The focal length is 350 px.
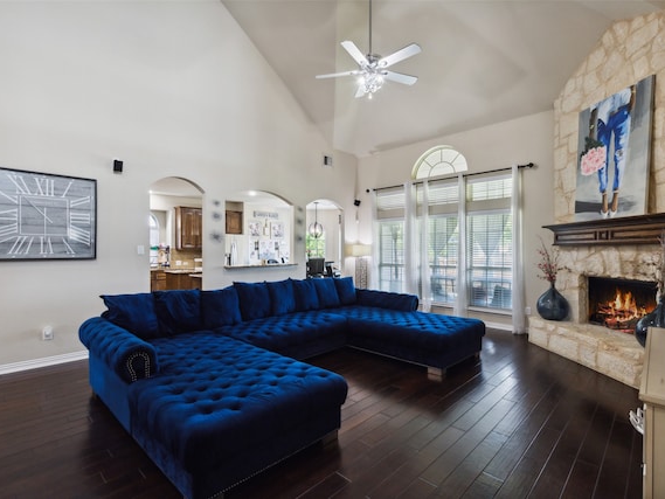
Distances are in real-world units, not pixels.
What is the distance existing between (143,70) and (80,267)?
2.78 m

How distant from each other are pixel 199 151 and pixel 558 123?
5.36 meters

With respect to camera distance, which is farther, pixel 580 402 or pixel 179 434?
pixel 580 402

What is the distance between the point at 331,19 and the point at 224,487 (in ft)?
19.6

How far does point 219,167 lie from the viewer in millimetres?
5671

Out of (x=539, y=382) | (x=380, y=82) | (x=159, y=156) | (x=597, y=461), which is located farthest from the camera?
(x=159, y=156)

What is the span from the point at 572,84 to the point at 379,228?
414 cm

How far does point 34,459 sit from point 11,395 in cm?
143

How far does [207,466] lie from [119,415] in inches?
49.6

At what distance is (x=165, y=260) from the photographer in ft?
29.7

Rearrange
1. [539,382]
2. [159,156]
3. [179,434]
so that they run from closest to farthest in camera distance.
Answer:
[179,434], [539,382], [159,156]

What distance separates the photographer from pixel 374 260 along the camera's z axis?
25.7 ft

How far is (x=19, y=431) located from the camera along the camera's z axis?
100.0 inches

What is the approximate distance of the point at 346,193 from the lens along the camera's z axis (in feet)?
26.1

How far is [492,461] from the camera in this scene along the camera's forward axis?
225cm

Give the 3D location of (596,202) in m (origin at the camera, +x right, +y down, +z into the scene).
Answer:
(3.27, -0.58, 4.42)

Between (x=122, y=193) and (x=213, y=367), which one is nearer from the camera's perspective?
(x=213, y=367)

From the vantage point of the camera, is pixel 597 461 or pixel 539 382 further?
pixel 539 382

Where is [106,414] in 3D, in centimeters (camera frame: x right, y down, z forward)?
(-183, 134, 281)

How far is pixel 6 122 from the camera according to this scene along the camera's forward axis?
378cm

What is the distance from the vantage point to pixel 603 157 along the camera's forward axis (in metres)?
4.31

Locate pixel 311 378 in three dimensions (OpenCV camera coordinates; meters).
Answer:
(-0.14, 0.87, 2.38)

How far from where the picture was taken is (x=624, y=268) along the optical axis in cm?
415
